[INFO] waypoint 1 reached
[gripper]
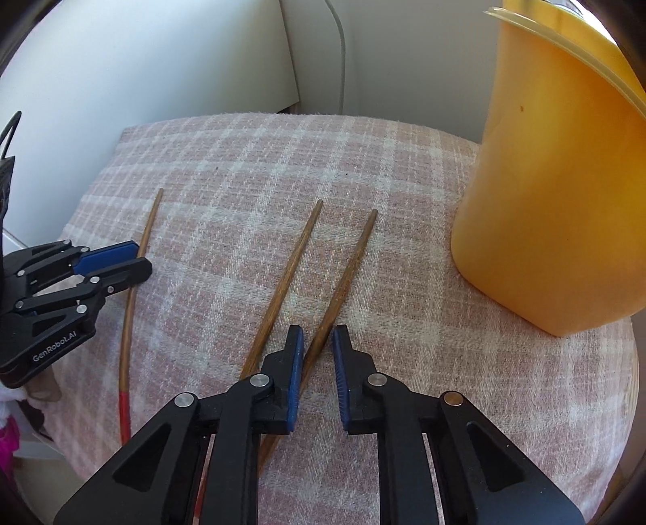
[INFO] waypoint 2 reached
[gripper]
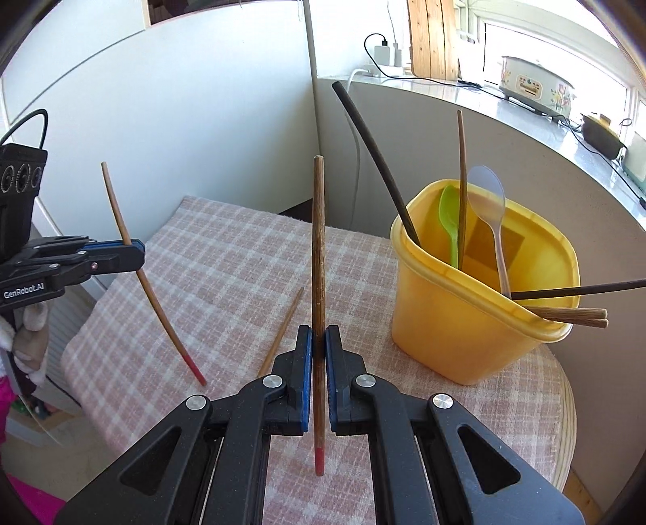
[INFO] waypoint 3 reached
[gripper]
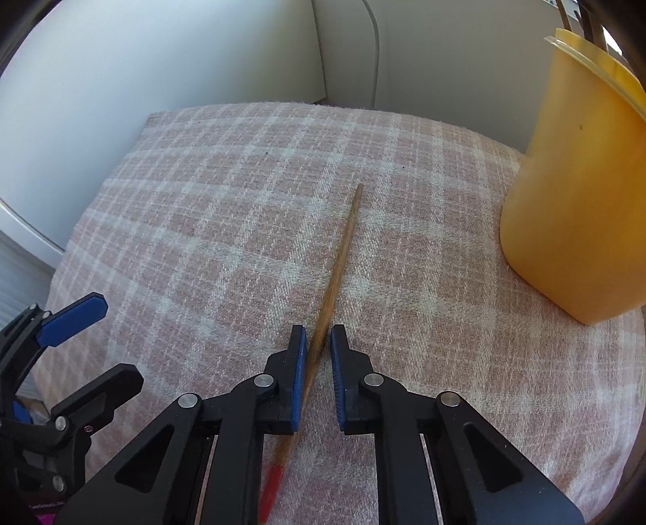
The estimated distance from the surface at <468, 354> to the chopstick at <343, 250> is 93 mm.
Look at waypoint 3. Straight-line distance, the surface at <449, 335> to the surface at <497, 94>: 294 mm.
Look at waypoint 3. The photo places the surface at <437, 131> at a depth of 183 mm.
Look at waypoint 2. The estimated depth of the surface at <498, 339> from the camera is 119 mm.
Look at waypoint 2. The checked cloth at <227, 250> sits 348 mm from the camera.
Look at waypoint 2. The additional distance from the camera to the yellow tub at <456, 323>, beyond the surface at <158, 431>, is 91 mm.
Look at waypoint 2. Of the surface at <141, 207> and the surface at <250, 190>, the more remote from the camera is the surface at <250, 190>.
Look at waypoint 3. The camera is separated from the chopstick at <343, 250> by 144 mm.
